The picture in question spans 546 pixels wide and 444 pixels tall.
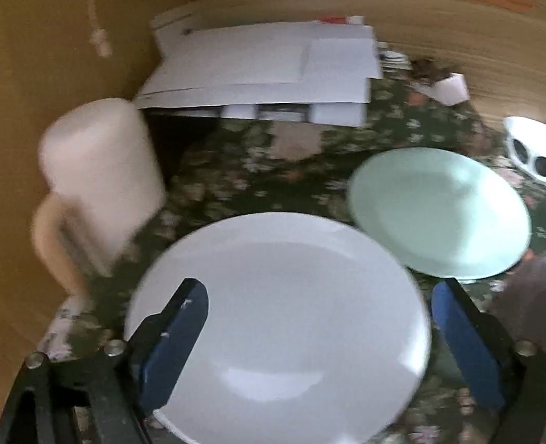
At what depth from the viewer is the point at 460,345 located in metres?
0.080

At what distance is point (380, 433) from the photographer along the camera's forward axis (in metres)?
0.150

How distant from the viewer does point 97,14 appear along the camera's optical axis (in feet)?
0.641

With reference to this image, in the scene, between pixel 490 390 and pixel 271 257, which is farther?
pixel 271 257

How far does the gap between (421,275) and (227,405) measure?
17.2cm

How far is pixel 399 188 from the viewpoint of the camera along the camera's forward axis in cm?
31.0

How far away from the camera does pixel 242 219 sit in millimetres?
266

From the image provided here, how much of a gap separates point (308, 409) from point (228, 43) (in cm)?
32.0

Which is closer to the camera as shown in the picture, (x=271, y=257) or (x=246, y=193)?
(x=271, y=257)

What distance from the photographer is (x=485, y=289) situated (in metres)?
0.208

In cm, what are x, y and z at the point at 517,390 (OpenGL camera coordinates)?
(5.3, -4.1, -4.9)

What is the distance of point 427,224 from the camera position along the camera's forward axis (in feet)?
0.888

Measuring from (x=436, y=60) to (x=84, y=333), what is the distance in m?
0.475

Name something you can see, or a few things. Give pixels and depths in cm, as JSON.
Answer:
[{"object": "white mug", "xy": [98, 183], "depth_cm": 17.7}, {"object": "mint plate", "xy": [440, 212], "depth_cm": 28.1}, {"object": "white plate", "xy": [279, 334], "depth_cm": 20.8}]

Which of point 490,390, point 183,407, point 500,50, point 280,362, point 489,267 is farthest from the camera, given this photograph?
point 500,50

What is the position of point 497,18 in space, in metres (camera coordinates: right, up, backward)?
(0.284, 0.265, -0.273)

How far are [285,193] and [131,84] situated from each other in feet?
0.620

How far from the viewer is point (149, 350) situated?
0.074 meters
